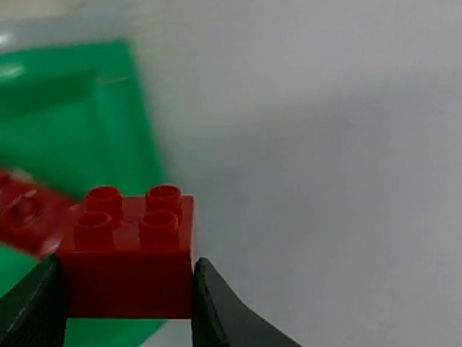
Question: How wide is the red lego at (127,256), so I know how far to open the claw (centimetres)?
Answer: about 3.1 centimetres

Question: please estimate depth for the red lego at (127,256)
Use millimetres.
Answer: about 132 millimetres

